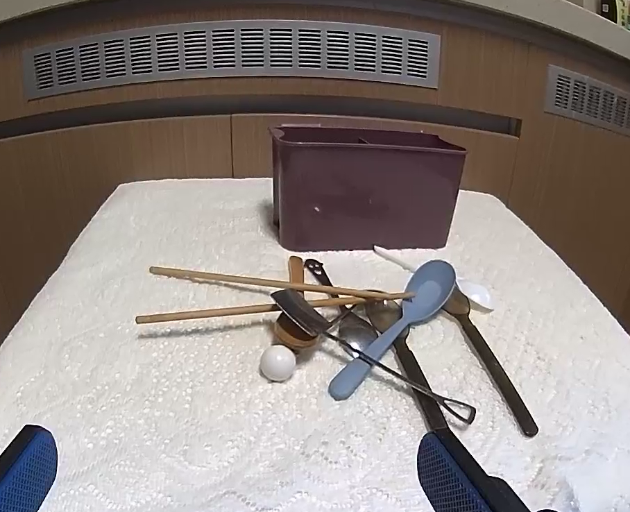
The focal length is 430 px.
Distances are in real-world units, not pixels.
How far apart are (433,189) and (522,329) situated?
0.157m

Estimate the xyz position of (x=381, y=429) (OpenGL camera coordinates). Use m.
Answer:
(0.040, -0.096, -0.224)

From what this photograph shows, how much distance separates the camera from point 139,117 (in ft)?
1.783

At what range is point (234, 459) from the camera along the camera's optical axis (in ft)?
0.648

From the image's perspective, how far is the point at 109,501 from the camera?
16.2 centimetres

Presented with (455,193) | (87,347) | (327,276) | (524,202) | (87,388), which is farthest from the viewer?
(524,202)

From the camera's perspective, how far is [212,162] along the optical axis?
1.905ft

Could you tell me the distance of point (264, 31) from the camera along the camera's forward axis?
504 millimetres

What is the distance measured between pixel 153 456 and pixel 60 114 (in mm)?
537

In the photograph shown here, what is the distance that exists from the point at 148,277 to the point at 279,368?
0.527ft

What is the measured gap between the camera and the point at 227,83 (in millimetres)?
531

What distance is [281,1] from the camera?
0.488 meters

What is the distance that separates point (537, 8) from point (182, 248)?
23.26 inches

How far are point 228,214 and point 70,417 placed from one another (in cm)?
30.6

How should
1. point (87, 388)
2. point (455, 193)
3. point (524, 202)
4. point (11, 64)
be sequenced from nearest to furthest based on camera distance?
1. point (87, 388)
2. point (455, 193)
3. point (11, 64)
4. point (524, 202)

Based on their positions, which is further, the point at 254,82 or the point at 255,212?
the point at 254,82

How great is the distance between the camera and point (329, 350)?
283mm

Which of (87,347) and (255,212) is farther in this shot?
(255,212)

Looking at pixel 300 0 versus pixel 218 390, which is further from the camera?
pixel 300 0

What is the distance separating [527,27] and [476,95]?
15.0 cm

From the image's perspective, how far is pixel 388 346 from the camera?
277 millimetres

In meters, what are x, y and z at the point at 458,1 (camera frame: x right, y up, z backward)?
(0.210, 0.346, -0.485)

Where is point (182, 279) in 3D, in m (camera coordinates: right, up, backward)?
(-0.111, -0.019, -0.347)
